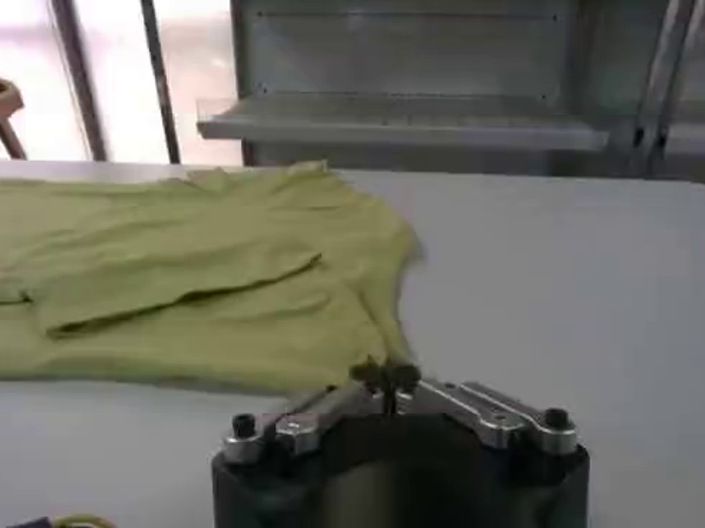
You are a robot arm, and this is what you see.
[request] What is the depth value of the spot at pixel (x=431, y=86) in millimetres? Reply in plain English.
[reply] The camera is 1343 mm from the spot at pixel (x=431, y=86).
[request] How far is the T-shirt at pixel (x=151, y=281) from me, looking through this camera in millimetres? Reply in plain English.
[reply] Roughly 315 mm.
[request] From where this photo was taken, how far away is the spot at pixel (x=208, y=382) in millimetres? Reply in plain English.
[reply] 229 mm.
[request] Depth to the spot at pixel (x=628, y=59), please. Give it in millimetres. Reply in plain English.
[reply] The spot at pixel (x=628, y=59) sits about 1203 mm away.
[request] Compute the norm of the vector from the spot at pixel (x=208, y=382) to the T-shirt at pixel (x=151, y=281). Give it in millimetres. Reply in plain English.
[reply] Approximately 115 mm.
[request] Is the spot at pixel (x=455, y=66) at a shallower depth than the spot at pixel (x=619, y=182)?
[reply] Nope
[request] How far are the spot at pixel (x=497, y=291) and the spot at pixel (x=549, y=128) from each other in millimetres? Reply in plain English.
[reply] Somewhere around 848 mm.
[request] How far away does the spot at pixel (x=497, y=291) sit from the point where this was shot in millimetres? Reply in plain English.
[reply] 299 mm.
